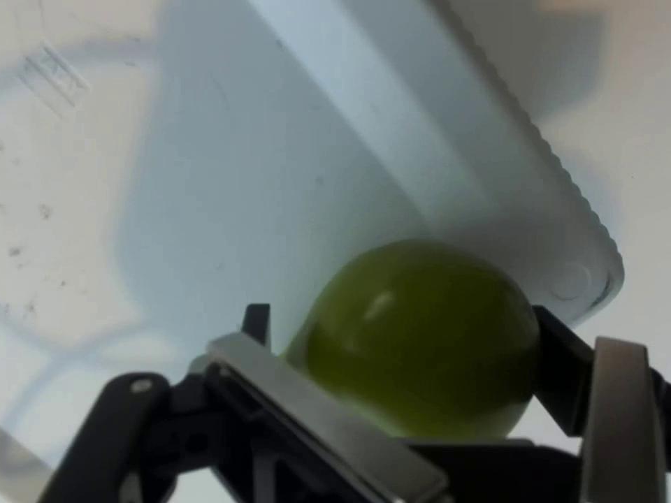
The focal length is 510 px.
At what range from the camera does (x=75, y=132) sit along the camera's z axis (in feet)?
0.534

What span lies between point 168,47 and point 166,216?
0.179 ft

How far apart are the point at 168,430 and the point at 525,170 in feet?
0.415

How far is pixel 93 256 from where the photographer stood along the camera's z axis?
178mm

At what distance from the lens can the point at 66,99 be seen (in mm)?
159

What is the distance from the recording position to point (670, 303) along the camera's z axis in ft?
0.820

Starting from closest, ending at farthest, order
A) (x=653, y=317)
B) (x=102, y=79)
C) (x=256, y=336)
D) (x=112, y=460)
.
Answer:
1. (x=112, y=460)
2. (x=256, y=336)
3. (x=102, y=79)
4. (x=653, y=317)

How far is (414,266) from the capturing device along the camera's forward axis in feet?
0.495

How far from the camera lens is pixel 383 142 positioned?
165 millimetres

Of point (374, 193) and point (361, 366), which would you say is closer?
point (361, 366)

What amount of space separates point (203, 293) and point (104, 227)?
4.2 cm

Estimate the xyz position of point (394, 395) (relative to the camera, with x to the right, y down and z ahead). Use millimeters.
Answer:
(16, 40, 143)

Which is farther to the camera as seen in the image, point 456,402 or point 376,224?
point 376,224

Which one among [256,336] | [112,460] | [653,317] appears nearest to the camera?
[112,460]

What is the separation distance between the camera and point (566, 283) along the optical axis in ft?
0.587

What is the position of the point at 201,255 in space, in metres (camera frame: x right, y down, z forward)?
(-0.048, 0.001, 0.179)

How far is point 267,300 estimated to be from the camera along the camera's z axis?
0.186 meters

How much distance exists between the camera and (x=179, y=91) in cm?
16.0

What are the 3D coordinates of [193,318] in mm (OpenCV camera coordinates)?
(-53, 25, 188)

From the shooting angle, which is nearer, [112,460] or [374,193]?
[112,460]

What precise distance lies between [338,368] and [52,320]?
0.114 m

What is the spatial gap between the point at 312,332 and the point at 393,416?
3.5 centimetres

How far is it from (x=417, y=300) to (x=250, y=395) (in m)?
0.061
